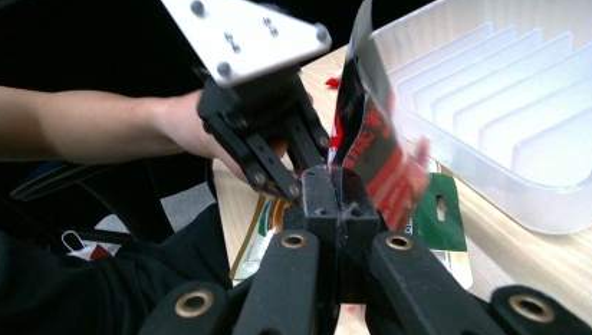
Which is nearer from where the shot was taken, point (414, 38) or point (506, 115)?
point (506, 115)

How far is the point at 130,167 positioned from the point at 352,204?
17.77 inches

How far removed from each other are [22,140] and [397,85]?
1.342ft

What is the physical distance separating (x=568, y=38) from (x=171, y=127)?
33.2 centimetres

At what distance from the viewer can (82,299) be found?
0.963 ft

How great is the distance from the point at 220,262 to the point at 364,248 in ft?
1.01

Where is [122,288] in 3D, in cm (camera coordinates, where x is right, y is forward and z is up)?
(-18.1, 32.5, -12.6)

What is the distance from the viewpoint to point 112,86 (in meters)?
0.99

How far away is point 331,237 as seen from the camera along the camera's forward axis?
0.249 feet

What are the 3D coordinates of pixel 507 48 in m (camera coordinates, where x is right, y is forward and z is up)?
(0.195, 0.284, 0.110)

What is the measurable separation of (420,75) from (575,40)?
11.5 cm

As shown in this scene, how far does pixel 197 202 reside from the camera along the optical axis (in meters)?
1.47

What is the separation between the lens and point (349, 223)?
7.4 centimetres

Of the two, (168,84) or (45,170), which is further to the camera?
(168,84)

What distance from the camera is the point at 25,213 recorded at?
102.4 centimetres

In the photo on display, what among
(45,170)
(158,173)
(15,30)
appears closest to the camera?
(45,170)

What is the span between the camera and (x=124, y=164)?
44.6 centimetres

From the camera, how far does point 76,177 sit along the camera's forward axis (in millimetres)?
443

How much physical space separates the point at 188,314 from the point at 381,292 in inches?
1.50

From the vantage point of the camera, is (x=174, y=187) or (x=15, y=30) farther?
(x=174, y=187)

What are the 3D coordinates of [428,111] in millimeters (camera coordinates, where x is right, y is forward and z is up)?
(121, 282, 51)

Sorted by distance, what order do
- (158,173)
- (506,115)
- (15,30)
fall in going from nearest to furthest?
(506,115) < (15,30) < (158,173)

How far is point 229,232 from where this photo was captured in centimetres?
30.5
